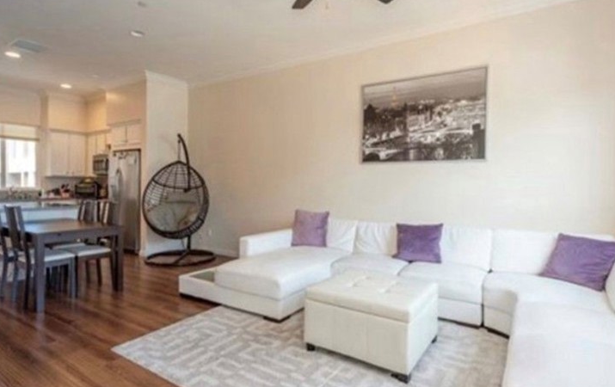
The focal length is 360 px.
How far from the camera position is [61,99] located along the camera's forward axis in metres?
6.98

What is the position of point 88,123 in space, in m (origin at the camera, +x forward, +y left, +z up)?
(7.43, 4.73, 1.52)

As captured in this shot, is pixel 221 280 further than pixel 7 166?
No

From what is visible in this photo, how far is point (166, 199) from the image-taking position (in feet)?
19.3

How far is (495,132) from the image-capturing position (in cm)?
378

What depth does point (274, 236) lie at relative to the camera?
4.39 m

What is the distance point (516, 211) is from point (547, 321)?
1727 millimetres

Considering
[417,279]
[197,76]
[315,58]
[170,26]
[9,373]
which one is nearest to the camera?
[9,373]

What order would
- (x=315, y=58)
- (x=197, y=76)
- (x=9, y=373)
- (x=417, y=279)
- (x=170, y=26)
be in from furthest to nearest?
(x=197, y=76), (x=315, y=58), (x=170, y=26), (x=417, y=279), (x=9, y=373)

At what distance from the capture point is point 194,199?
239 inches

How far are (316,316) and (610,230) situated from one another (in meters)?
2.75

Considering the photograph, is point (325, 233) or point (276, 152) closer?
point (325, 233)

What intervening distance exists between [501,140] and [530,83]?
593 mm

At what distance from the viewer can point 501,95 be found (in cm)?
373

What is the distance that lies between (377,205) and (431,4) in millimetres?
2271

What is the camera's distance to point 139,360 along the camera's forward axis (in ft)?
8.28

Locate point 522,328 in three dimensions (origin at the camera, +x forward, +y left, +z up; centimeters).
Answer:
(222, -123, -77)

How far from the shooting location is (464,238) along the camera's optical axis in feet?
12.3

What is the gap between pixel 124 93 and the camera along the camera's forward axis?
6.14m

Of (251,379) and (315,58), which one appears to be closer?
(251,379)

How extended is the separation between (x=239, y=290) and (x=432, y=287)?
1.72m

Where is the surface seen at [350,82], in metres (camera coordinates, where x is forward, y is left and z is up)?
(4.66, -0.54, 1.46)

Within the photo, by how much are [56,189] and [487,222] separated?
783 centimetres
